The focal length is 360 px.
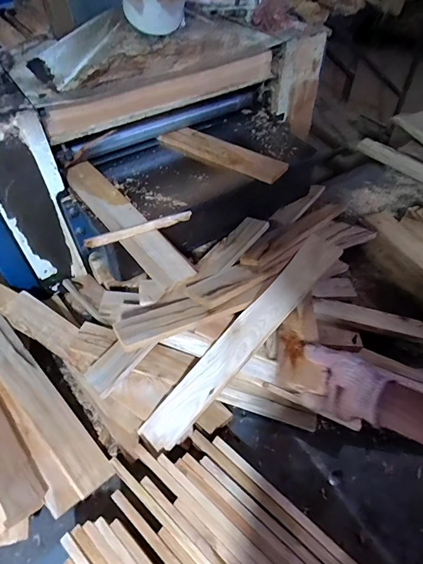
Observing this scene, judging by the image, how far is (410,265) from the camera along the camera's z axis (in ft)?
2.728

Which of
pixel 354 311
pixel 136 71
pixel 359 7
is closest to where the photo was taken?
pixel 136 71

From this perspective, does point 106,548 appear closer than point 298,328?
Yes

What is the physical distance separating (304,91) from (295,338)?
0.654 m

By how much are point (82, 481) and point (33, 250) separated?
465 mm

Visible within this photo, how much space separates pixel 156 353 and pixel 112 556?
0.325 m

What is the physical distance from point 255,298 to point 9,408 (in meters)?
0.472

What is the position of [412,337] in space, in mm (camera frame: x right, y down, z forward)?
(419, 115, 756)

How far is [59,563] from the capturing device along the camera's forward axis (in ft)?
1.824

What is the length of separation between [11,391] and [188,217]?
0.447 meters

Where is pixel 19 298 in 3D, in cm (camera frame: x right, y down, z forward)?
(-40.9, 3.6, 77.1)

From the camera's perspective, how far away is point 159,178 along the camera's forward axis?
779 millimetres

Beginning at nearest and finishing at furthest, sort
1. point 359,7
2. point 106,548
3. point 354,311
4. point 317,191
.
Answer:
point 106,548, point 354,311, point 317,191, point 359,7

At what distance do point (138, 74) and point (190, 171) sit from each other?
206 mm

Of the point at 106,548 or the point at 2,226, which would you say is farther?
the point at 2,226

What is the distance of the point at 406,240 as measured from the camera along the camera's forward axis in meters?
0.875

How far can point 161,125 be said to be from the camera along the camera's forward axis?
2.735 feet

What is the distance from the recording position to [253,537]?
1.722 ft

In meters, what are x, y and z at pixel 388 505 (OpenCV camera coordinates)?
(0.299, 0.378, 0.613)

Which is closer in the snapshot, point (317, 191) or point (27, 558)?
point (27, 558)

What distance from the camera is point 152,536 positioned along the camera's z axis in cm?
52.9

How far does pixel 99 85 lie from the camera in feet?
2.174

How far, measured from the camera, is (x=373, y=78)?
6.374ft
